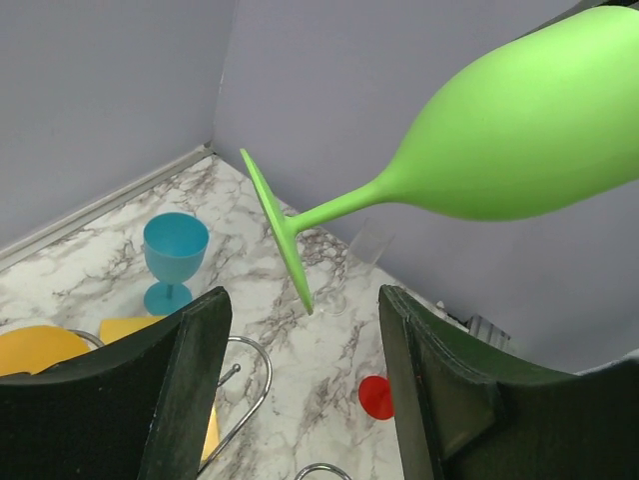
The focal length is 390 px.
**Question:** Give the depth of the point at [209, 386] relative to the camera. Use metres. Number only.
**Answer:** 0.115

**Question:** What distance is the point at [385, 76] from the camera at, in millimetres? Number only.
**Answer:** 689

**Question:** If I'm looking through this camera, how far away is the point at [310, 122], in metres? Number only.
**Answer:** 0.809

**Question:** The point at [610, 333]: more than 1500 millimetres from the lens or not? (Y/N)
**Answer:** N.

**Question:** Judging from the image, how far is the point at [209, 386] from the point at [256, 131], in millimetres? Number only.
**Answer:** 835

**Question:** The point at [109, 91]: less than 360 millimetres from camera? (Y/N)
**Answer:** N.

